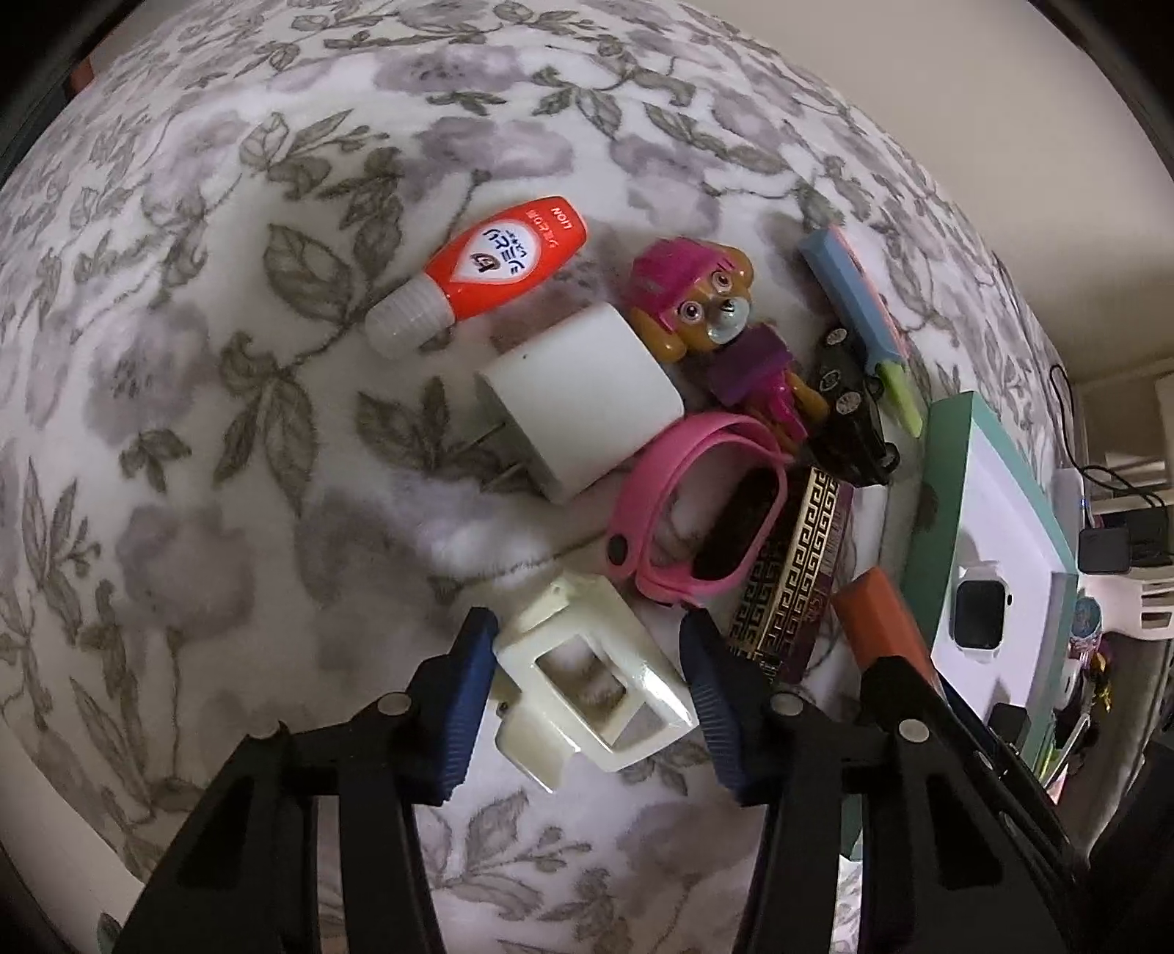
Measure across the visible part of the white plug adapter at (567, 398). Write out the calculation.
Actual span ≈ 4.1 cm
Opposite edges: (526, 341), (616, 466)
Span in pixels = √((616 - 526)² + (466 - 341)²) = 154 px
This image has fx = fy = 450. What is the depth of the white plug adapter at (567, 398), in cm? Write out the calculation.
Distance from the camera = focal length · actual span / span in pixels = 450 · 4.1 / 154 = 12.0 cm
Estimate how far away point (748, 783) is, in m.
0.06
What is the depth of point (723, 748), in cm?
7.7
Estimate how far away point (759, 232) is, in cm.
16.9
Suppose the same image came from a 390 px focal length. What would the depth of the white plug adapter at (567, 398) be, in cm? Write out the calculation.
Distance from the camera = focal length · actual span / span in pixels = 390 · 4.1 / 154 = 10.4 cm
